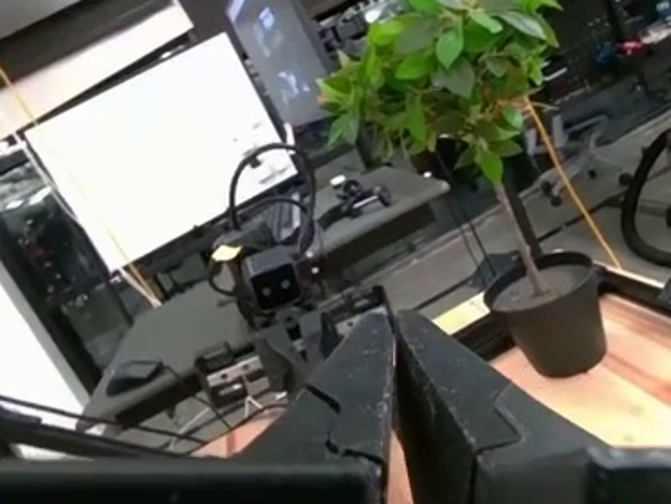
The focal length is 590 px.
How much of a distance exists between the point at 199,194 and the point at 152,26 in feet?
3.316

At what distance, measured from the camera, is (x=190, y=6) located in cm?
336.9

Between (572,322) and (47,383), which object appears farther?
(47,383)

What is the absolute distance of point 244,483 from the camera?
3.5 centimetres

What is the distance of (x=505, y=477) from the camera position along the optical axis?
2.16 inches

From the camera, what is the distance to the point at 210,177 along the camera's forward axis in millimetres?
3434

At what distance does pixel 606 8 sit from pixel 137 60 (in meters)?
2.498

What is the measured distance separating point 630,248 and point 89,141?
2.958 metres

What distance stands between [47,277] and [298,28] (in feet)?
10.013

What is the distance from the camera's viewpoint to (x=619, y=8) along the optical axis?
2.339 meters

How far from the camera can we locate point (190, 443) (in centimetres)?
85.4

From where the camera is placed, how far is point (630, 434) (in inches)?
20.31

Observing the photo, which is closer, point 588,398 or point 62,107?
point 588,398

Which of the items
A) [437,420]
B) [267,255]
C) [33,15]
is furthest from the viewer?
[33,15]

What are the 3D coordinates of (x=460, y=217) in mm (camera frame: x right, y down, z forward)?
(758, -210, 3535)

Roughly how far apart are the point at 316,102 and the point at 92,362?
3067 millimetres

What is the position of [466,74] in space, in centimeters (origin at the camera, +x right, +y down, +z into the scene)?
(11.5, -15.5, 50.8)

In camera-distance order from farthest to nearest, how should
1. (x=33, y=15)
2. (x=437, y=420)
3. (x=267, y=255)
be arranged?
(x=33, y=15), (x=267, y=255), (x=437, y=420)

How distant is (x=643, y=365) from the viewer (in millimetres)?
589

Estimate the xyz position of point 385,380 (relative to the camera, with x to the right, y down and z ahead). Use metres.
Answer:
(0.006, 0.016, 0.076)

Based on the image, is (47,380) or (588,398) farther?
(47,380)

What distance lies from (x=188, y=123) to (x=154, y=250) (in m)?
0.775

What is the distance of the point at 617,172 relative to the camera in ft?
11.320
